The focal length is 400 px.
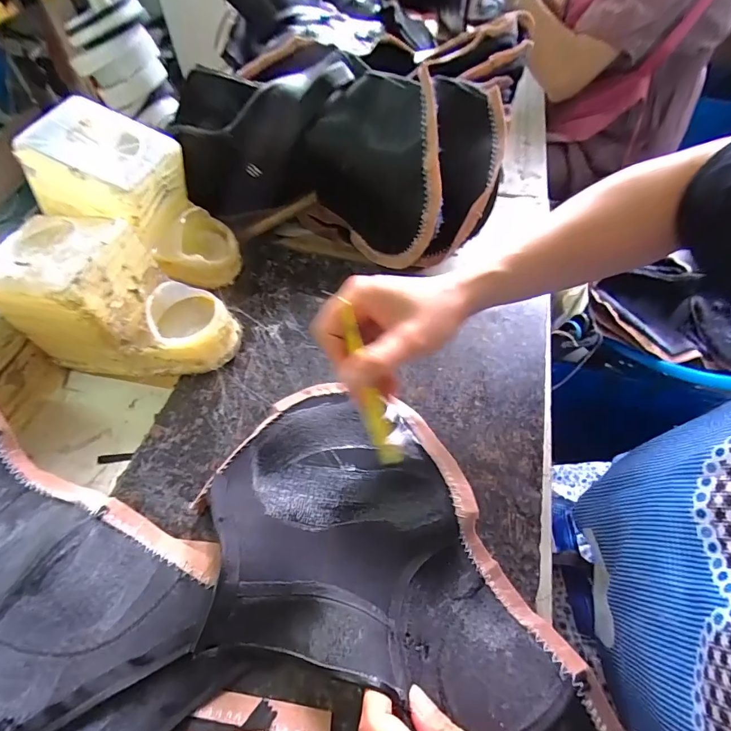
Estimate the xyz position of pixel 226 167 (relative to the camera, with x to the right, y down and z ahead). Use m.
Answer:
(-0.163, -0.230, 0.477)

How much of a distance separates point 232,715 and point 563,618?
289 millimetres

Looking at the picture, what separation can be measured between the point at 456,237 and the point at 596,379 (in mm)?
522

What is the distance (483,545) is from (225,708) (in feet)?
0.708

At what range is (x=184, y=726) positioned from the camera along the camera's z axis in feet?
0.803

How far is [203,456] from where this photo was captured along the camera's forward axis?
0.359m

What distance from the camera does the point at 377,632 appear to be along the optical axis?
0.264m

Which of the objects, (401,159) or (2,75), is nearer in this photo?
(401,159)

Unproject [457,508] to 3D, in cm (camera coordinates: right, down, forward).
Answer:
(6.8, 10.7, 29.9)

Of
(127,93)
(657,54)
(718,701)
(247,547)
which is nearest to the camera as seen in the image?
(718,701)

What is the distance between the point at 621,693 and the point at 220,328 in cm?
43.3

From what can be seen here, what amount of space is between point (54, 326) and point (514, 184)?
24.72 inches

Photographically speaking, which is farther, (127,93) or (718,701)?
(127,93)

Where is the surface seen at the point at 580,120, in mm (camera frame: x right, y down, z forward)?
(408, -464, 800)

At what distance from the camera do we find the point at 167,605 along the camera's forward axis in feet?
0.891

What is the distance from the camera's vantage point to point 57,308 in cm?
34.1

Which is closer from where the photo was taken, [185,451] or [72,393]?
[185,451]

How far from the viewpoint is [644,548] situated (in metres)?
0.308

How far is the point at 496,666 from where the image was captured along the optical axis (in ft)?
0.867

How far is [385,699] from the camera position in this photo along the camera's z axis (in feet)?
0.755

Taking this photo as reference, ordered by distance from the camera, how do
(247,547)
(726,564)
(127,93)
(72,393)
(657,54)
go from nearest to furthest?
(726,564) → (247,547) → (72,393) → (127,93) → (657,54)

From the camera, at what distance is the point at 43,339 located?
0.394 meters

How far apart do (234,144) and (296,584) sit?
1.453 feet
